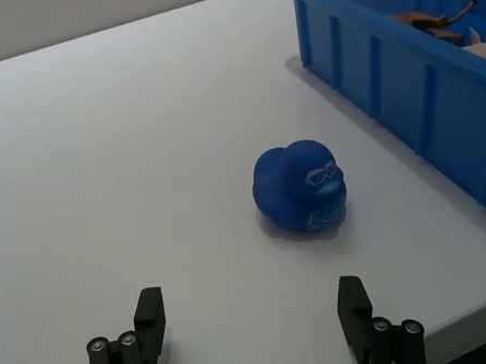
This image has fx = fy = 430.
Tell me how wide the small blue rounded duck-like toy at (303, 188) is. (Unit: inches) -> 1.8 inches
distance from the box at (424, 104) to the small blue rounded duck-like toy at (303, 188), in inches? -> 3.2 inches
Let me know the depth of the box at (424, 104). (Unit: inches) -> 8.7 inches
